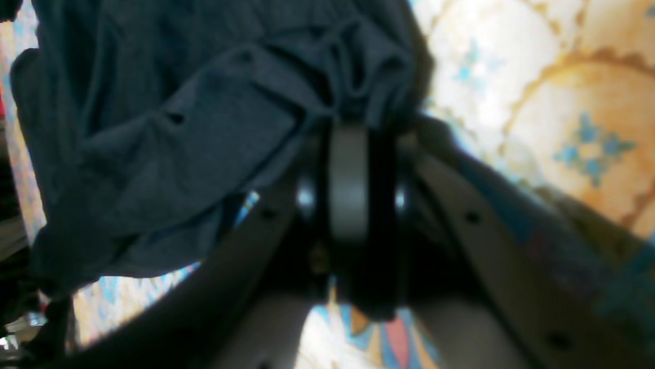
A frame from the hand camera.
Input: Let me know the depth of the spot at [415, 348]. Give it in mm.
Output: 130 mm
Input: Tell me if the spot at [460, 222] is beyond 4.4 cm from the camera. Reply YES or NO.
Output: YES
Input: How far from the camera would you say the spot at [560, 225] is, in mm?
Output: 91 mm
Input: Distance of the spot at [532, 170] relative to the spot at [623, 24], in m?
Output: 0.033 m
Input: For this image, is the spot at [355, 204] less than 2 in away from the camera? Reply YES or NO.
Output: NO
